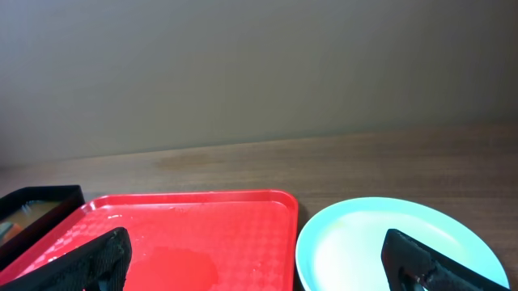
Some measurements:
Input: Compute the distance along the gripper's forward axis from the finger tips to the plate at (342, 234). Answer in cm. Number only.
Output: 17.6
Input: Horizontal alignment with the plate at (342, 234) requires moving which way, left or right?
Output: right
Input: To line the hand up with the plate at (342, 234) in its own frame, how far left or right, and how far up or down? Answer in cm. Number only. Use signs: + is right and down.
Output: (10.5, 16.4)
